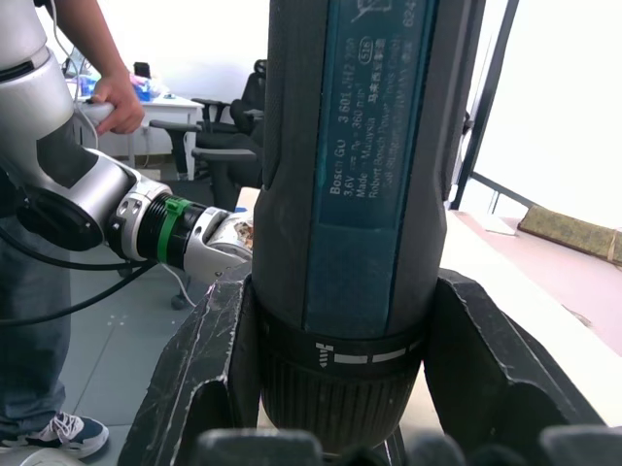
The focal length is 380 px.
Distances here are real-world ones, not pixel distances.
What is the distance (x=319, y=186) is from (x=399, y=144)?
0.048 feet

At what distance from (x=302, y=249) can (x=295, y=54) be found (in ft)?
0.105

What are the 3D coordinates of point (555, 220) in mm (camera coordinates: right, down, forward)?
(409, -16, 656)

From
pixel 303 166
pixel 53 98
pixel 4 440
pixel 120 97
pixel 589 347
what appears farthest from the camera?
pixel 4 440

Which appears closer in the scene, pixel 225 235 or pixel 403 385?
pixel 403 385

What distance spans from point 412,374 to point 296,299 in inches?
1.28

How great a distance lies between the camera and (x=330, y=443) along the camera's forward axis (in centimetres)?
8.3

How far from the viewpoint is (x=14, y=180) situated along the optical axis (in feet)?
0.907

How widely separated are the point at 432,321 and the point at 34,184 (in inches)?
11.83

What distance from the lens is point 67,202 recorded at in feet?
0.894

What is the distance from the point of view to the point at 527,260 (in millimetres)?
562

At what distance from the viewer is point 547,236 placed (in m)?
0.652

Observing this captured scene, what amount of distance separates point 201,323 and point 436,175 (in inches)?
1.88

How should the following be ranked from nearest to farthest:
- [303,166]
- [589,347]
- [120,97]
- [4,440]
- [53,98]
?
[303,166] < [53,98] < [589,347] < [120,97] < [4,440]

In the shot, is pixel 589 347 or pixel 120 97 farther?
pixel 120 97

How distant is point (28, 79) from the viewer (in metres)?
0.235

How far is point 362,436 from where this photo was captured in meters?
0.083

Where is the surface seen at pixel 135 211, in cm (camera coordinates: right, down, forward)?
(-13.8, -1.5, 28.9)

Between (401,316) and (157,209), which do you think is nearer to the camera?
(401,316)

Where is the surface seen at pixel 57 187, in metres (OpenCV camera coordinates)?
(-0.187, -0.031, 0.273)

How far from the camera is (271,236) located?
70 millimetres

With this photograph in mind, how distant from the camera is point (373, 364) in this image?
7.4 centimetres
